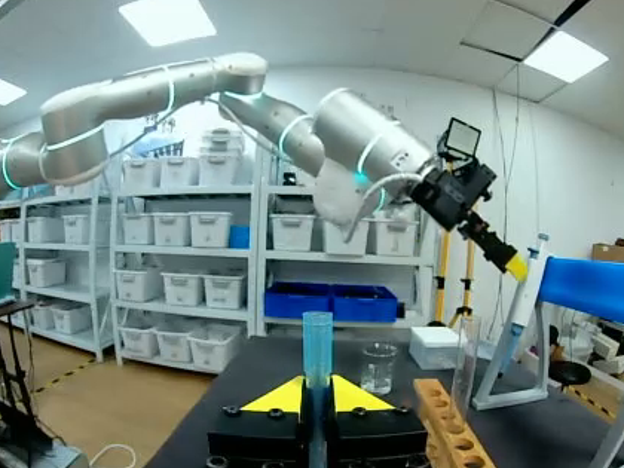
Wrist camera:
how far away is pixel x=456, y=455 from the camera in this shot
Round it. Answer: About 21 centimetres.
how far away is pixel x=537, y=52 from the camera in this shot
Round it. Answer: About 167 centimetres.
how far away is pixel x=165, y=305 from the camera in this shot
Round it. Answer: About 204 centimetres.
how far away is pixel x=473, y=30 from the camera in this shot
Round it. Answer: About 172 centimetres.
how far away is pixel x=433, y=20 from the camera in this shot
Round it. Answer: About 171 centimetres.
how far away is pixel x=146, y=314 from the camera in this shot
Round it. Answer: About 239 centimetres.
